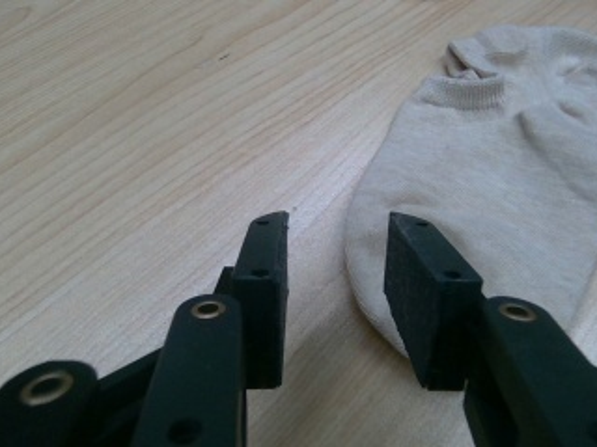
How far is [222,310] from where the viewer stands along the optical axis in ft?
0.229

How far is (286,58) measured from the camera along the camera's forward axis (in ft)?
0.661

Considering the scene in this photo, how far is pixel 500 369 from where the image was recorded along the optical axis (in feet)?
0.195

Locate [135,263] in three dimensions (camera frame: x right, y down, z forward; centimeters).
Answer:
(-5.8, 1.4, 14.4)

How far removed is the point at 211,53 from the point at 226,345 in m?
0.181

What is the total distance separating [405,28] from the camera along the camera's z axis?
21.4 cm

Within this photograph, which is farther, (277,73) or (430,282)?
(277,73)

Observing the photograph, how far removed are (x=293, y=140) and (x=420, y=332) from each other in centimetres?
11.3

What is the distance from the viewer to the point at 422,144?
0.170 meters

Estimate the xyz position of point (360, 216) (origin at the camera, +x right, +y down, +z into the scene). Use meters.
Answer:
(0.023, -0.002, 0.148)

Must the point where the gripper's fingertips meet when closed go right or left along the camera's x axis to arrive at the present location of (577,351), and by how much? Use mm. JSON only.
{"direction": "right", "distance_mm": 31}

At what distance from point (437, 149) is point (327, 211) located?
5.5 centimetres

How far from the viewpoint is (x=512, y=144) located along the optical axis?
16.4 centimetres

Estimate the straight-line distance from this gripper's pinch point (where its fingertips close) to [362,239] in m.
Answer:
0.029

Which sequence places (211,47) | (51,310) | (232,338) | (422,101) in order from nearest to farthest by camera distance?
1. (232,338)
2. (51,310)
3. (422,101)
4. (211,47)

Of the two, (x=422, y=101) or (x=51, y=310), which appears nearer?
(x=51, y=310)

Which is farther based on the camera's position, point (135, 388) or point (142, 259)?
point (142, 259)

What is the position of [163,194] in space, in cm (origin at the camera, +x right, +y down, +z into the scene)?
(-5.3, -1.1, 15.9)

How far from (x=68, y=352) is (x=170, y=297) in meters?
0.035

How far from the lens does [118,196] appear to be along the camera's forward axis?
159mm

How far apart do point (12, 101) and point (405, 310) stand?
0.660ft

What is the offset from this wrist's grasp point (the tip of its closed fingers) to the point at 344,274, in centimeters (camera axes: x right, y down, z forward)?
(0.6, 1.0, 2.7)

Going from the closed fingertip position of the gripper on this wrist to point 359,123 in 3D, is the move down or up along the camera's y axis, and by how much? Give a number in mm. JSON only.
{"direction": "up", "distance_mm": 51}

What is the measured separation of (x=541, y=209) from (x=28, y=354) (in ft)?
0.598

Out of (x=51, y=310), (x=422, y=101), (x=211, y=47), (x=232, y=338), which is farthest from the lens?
(x=211, y=47)

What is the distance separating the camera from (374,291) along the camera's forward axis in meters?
0.129

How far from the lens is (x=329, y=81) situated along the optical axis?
19.3 cm
